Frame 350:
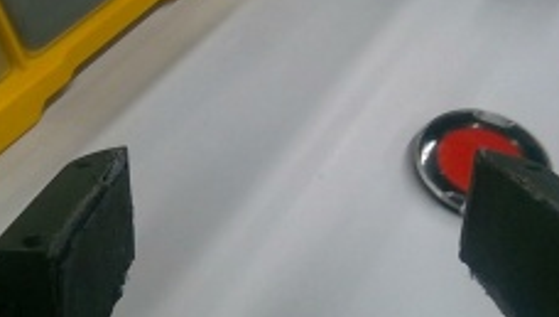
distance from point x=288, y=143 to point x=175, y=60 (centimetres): 8.9
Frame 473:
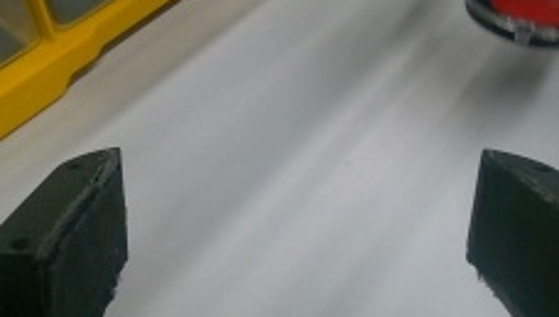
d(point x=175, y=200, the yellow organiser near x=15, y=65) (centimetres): 10.6
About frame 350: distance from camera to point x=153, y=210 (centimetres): 24.8
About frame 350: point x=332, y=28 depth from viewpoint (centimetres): 32.5
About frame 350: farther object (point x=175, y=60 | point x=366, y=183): point x=175, y=60
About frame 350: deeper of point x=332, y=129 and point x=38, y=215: point x=332, y=129
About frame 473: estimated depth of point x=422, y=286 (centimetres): 21.5
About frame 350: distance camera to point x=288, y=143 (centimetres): 27.2
